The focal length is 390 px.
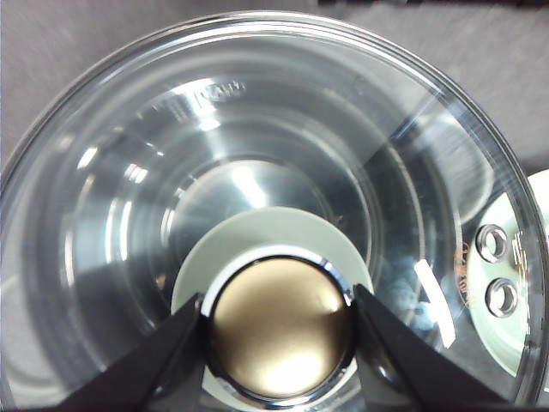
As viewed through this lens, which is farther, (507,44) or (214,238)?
(507,44)

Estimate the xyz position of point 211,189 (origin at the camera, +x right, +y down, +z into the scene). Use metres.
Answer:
(-0.059, -0.013, 0.308)

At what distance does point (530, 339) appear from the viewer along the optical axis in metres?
0.181

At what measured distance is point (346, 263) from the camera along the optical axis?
5.18 inches

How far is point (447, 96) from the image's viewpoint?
0.182 m

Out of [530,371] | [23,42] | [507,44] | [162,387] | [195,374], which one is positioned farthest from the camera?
[507,44]

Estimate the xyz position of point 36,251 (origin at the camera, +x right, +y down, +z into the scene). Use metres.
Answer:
(-0.121, 0.022, 0.191)

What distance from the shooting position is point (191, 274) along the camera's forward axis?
0.130m

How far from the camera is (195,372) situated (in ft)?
0.324

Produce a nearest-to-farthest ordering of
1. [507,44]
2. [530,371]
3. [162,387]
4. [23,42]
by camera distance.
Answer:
[162,387], [530,371], [23,42], [507,44]

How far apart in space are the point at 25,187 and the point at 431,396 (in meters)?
0.175

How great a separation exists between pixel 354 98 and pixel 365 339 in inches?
5.97

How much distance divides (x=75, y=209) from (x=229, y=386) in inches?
5.92

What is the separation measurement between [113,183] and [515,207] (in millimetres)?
214

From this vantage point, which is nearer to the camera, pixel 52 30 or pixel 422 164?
pixel 422 164

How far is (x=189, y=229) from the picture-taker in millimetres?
307

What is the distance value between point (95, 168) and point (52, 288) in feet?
0.216

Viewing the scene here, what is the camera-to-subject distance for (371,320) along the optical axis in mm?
93

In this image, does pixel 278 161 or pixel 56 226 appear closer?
pixel 56 226

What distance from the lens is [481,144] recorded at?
188mm

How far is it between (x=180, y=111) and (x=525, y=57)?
34.2cm

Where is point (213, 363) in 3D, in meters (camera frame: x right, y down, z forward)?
(-0.019, 0.041, 0.101)

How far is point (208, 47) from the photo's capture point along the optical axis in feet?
0.564
